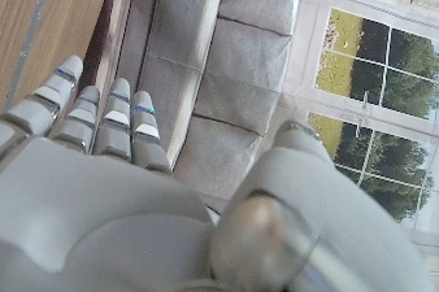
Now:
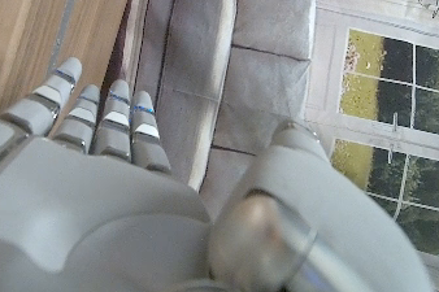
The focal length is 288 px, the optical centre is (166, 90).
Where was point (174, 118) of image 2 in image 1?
[158, 86]
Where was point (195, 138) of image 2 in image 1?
[177, 105]
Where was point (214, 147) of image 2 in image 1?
[195, 115]
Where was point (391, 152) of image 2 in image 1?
[359, 127]
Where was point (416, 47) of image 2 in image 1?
[392, 30]
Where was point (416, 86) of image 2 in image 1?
[388, 67]
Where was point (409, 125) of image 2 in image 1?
[378, 103]
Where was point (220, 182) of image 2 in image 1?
[198, 148]
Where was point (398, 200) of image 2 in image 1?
[361, 171]
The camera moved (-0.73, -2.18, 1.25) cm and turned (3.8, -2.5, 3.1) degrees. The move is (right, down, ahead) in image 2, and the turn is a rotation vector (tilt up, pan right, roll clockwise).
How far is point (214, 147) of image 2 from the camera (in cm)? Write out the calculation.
In image 1: (195, 115)
Lens distortion: small, but non-square pixels can throw off triangulation
Estimated depth ≈ 57.5 cm
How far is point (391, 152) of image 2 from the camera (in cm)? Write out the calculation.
In image 1: (359, 127)
Lens distortion: small, but non-square pixels can throw off triangulation
Estimated depth ≈ 51.7 cm
